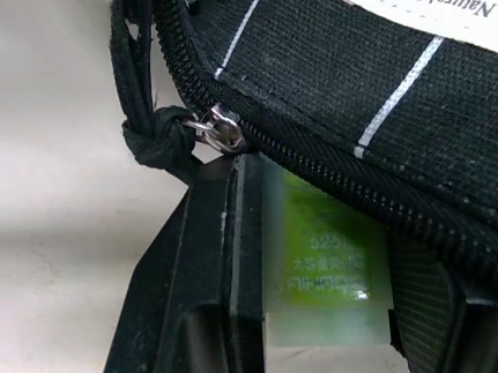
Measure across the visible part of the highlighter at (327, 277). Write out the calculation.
True span ≈ 2.5 cm
Endpoints: (327, 195), (327, 344)
Span in the image = 344 - 195 = 149 px
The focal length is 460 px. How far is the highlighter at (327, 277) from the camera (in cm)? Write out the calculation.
Depth = focal length * true span / span in the image = 460 * 2.5 / 149 = 7.7 cm
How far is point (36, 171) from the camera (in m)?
0.15
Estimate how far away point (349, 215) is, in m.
0.08
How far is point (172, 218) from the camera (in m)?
0.07
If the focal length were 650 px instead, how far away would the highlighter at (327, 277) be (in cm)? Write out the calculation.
Depth = focal length * true span / span in the image = 650 * 2.5 / 149 = 10.9 cm
